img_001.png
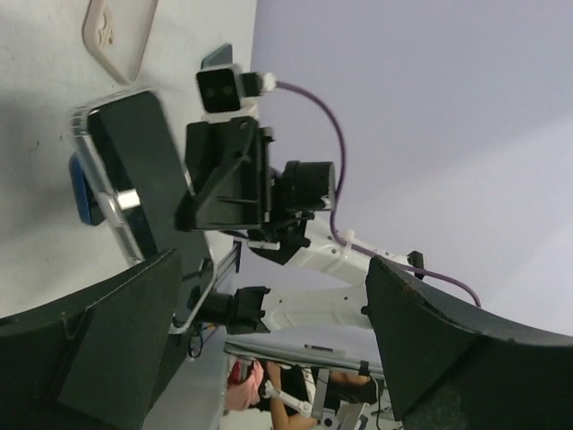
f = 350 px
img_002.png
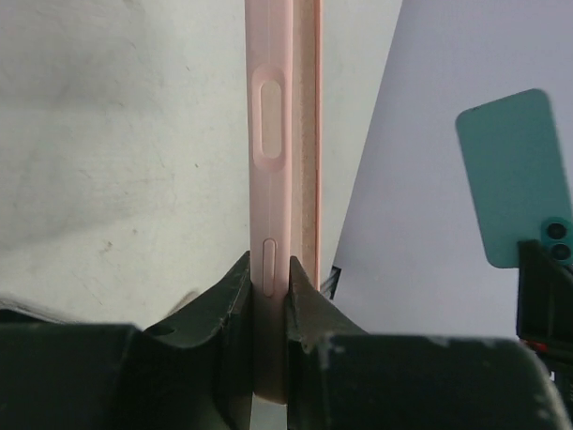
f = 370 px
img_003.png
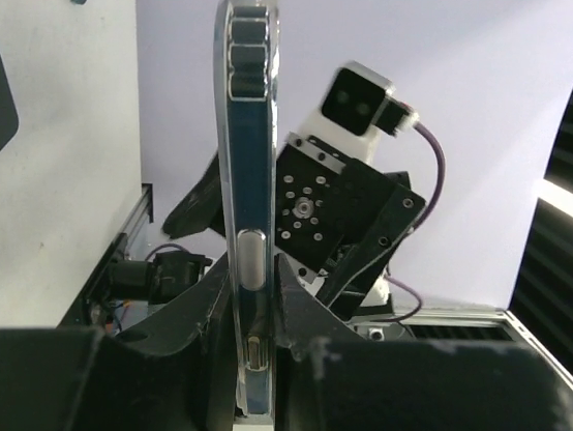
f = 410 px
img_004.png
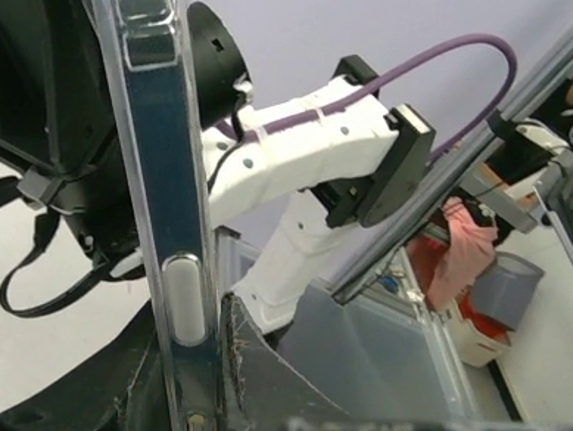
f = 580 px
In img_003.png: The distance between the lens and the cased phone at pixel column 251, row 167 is 83 millimetres.
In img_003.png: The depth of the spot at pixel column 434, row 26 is 788 millimetres.
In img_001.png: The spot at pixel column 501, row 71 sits 797 millimetres from the camera.
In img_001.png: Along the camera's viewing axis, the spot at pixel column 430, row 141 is 852 millimetres out.
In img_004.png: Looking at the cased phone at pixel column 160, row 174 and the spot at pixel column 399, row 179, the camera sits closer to the cased phone at pixel column 160, row 174.
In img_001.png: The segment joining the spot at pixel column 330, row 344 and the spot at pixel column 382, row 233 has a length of 358 millimetres.
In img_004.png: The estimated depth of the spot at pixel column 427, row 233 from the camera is 1604 millimetres.
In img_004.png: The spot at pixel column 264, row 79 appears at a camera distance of 836 millimetres.
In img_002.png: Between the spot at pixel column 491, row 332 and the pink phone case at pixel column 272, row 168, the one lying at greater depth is the spot at pixel column 491, row 332.
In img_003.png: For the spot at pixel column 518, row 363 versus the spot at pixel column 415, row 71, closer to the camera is the spot at pixel column 518, row 363.
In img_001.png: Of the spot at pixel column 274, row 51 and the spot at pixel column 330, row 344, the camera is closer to the spot at pixel column 274, row 51.
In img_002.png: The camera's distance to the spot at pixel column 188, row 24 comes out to 279 millimetres.
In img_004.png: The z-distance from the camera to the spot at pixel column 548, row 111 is 864 millimetres.
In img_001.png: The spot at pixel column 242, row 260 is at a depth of 992 millimetres.
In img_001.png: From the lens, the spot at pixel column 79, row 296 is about 93 millimetres away.
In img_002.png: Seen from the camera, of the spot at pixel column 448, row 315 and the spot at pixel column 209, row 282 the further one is the spot at pixel column 448, row 315.
